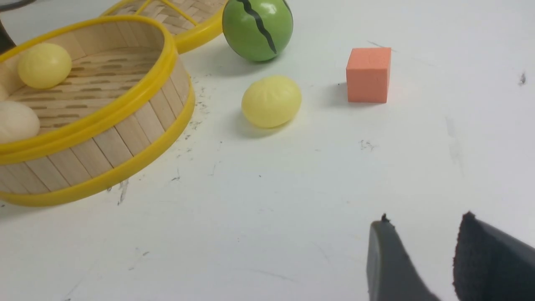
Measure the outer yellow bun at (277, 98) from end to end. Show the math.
Actual size ≈ 5.2 cm
Edge pixels: (243, 114), (299, 89)
Apparent size = sqrt((299 - 243)^2 + (114 - 89)^2) = 61 px
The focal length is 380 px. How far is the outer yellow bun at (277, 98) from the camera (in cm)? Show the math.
Distance from the camera = focal length * actual size / apparent size = 380 * 5.2 / 61 = 32.4 cm
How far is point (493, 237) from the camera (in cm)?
9.6
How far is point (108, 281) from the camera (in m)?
0.259
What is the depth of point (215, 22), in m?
0.463
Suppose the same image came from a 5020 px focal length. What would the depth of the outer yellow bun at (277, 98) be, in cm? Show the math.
Distance from the camera = focal length * actual size / apparent size = 5020 * 5.2 / 61 = 427.9 cm
